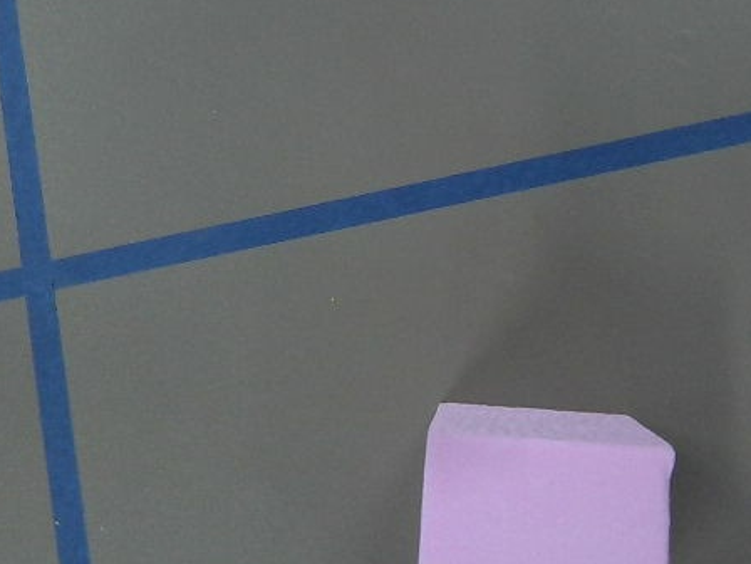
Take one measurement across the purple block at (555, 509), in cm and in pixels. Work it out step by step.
Real span ≈ 5.8 cm
Endpoints: (424, 504), (668, 515)
Span in pixels = √((668 - 424)² + (515 - 504)²) = 244 px
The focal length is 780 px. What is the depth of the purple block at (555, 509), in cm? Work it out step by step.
Distance from the camera = focal length × real span / span in pixels = 780 × 5.8 / 244 = 18.5 cm
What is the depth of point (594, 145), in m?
0.26
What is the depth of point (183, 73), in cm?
26.8
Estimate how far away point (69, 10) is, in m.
0.27
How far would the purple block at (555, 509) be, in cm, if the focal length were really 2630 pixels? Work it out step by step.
Distance from the camera = focal length × real span / span in pixels = 2630 × 5.8 / 244 = 62.5 cm
